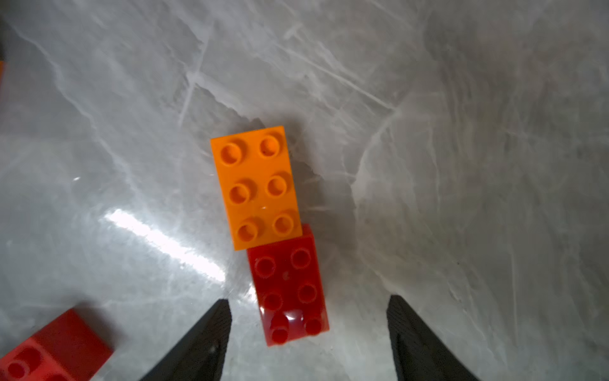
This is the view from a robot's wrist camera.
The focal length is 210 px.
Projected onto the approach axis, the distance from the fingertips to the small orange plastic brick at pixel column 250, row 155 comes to 2.6 cm.
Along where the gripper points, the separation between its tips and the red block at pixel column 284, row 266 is 1.3 cm.
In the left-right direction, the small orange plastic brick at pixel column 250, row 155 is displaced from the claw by 2.4 cm left.
